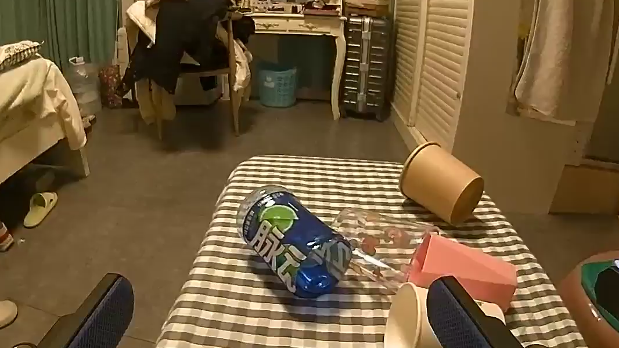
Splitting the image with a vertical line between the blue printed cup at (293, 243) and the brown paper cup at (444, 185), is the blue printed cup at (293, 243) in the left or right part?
Left
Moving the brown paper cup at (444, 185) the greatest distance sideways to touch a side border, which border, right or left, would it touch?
Left
